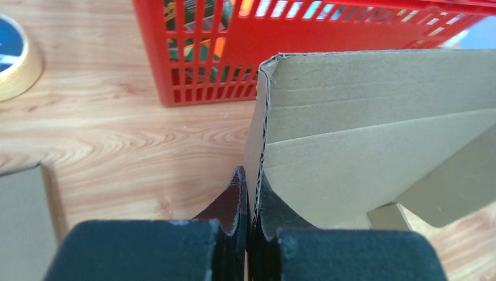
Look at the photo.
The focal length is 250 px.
Which side, right or left, should the arm veer to deliberately nudge the cardboard at pixel (371, 134)?
=> right
Which way, left or right, is the wrong direction to pan the camera to centre the cardboard at pixel (371, 134)?
=> left
If the tape roll at pixel (21, 61) were pushed directly away from the centre of the photo, which way would it move in the image, right or left?
=> left
